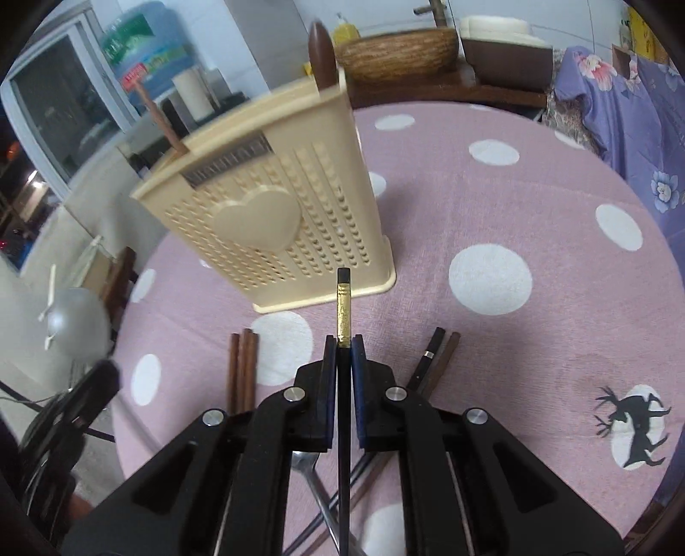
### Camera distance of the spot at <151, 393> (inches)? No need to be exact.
9in

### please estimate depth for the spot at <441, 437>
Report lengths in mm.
58mm

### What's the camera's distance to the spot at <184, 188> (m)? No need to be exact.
0.12m

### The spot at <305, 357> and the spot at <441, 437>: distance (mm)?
150mm

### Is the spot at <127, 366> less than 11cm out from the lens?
no

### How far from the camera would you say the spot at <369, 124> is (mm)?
413mm

